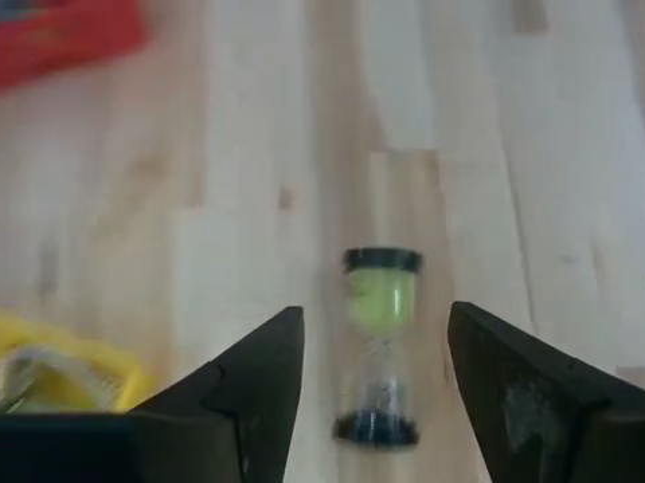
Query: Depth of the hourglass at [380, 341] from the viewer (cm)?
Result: 25.5 centimetres
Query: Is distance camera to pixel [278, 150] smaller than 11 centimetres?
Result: No
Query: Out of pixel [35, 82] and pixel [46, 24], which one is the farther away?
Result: Pixel [35, 82]
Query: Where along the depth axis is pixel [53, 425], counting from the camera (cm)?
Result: 3.5 centimetres
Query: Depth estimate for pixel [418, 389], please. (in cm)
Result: 24.9 centimetres
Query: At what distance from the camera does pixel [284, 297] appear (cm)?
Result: 26.5 centimetres
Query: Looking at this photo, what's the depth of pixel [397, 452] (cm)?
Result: 24.3 centimetres
